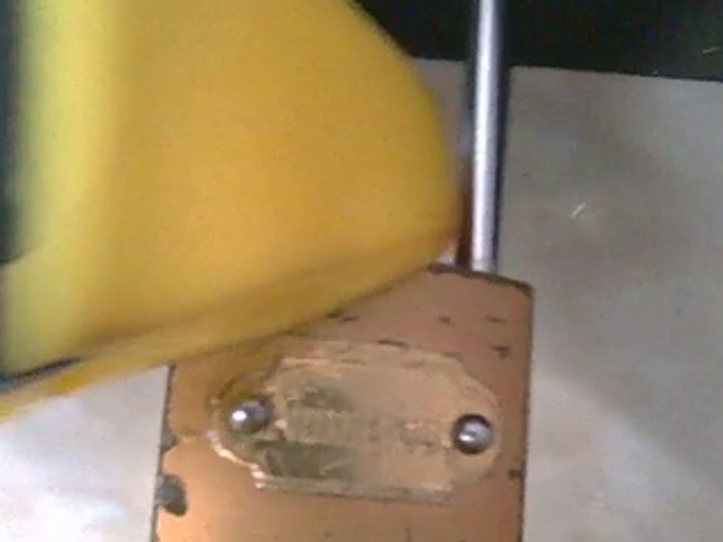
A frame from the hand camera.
estimated 3D distance, point (570, 416) to point (208, 357)	7 centimeters
the small brass-bodied padlock at (346, 455) z-depth	7 centimeters
distance camera to point (333, 111)	6 centimeters
point (324, 319) camera depth	7 centimeters
point (665, 120) camera range	13 centimeters
point (416, 95) observed depth	7 centimeters
est. distance point (107, 233) to point (333, 111)	2 centimeters
